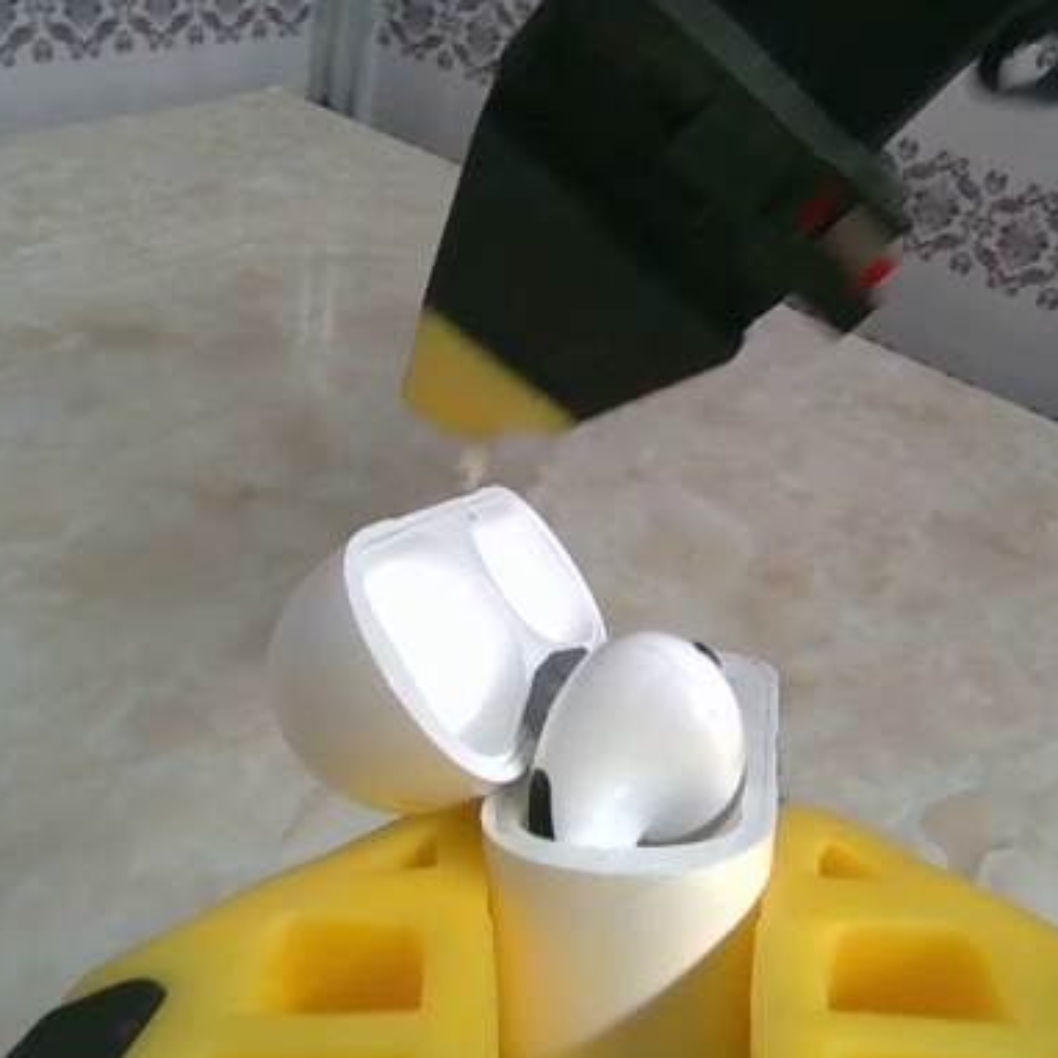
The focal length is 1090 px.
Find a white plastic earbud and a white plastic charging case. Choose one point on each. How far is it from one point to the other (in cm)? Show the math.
White plastic earbud: pixel (641, 757), depth ≈ 7.9 cm
White plastic charging case: pixel (405, 652), depth ≈ 7.7 cm
Difference in the image plane ≈ 1.8 cm
Depth difference = 7.9 - 7.7 = 0.2 cm
Distance = √(difference in the image plane² + depth difference²) = √(1.8² + 0.2²) = 1.8 cm
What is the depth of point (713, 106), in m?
0.151
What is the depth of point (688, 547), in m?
0.455
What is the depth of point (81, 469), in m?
0.408
